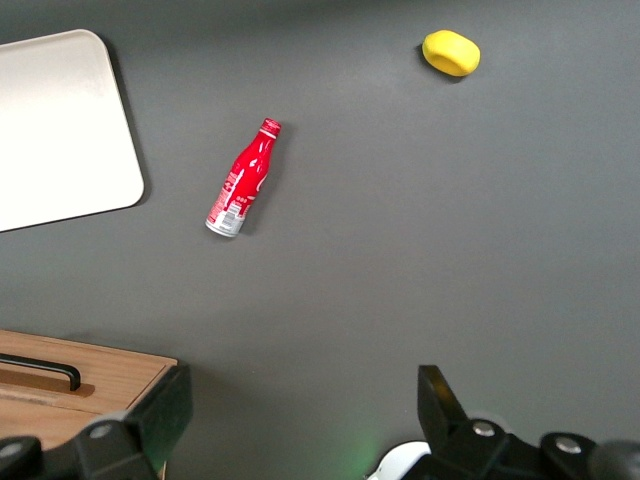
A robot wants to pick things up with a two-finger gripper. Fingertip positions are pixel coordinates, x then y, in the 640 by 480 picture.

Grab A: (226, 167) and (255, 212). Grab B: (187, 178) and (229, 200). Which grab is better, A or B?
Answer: A

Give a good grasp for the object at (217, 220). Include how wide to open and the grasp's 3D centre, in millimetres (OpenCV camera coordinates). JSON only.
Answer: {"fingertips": [[227, 166], [268, 186]], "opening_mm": 71, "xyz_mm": [-120, -100, 604]}

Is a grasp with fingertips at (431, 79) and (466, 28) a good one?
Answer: Yes

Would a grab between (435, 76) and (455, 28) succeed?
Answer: Yes

